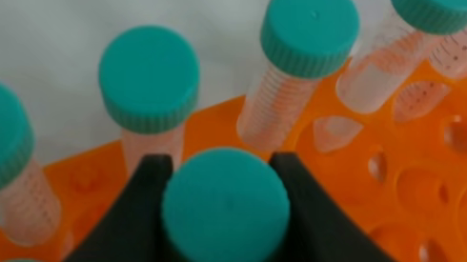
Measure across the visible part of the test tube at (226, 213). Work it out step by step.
True size ≈ 2.1 cm
Edge pixels: (160, 213), (290, 213)
Size in the image = 290 - 160 = 130 px
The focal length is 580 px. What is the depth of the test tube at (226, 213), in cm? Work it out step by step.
Distance = focal length × true size / size in the image = 580 × 2.1 / 130 = 9.4 cm
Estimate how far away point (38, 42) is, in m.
0.250
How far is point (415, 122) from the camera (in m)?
0.198
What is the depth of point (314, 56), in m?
0.120
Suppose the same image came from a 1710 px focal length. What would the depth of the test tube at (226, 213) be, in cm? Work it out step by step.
Distance = focal length × true size / size in the image = 1710 × 2.1 / 130 = 27.6 cm
